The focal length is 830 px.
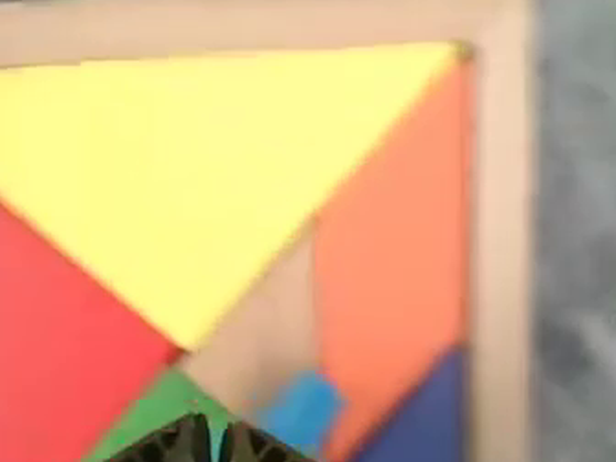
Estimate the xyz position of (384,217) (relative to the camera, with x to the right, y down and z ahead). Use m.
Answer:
(0.014, -0.002, 0.151)

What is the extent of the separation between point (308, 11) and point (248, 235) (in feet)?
0.129

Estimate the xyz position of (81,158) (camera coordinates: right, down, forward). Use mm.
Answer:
(-39, -12, 142)

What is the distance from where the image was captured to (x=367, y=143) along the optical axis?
5.87 inches

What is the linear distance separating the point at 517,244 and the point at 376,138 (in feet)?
0.108

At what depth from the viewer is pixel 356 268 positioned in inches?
5.99

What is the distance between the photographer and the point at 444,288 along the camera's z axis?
0.155 m

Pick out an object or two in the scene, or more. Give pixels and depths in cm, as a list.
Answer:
- square wooden tray [499, 239]: 15.6 cm
- yellow triangle [167, 167]: 14.5 cm
- dark blue triangle [413, 459]: 15.9 cm

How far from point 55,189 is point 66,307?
0.067 feet

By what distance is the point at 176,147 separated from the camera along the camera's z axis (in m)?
0.145

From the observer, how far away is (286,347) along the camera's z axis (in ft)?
0.499

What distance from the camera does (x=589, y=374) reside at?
167mm

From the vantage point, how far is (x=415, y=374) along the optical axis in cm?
15.6

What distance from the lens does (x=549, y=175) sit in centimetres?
16.2
